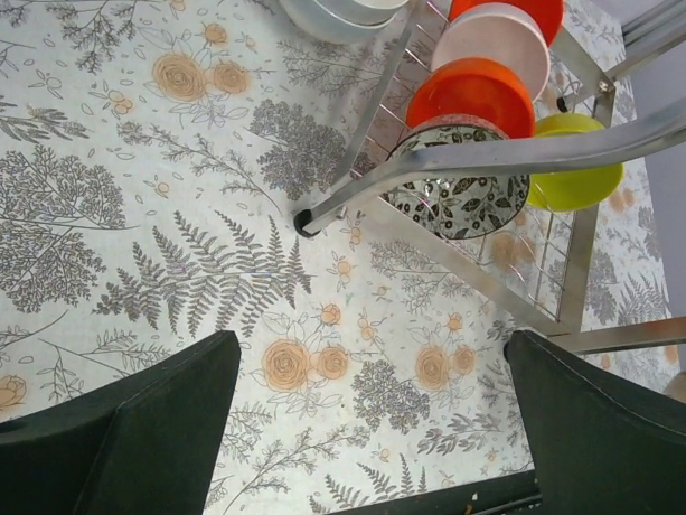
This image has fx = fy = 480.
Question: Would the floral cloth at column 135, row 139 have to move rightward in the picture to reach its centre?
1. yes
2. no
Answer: 1

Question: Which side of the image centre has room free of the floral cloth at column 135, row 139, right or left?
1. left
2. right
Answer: 2

